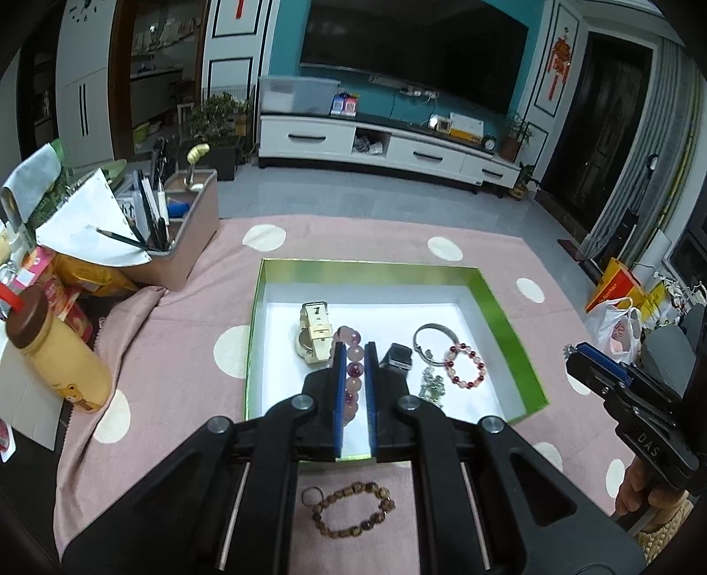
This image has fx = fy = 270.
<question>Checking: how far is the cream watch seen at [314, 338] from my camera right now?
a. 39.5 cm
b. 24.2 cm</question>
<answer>b.</answer>
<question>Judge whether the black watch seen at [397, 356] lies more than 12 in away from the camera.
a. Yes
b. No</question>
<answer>b.</answer>
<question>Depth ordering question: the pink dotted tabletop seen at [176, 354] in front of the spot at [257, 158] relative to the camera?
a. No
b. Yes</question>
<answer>b.</answer>
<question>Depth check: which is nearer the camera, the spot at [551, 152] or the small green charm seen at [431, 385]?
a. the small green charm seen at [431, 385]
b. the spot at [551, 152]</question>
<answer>a.</answer>
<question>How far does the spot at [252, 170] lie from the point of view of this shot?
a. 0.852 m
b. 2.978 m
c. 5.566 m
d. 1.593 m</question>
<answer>d.</answer>
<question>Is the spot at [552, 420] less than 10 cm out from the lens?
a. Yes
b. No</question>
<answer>b.</answer>
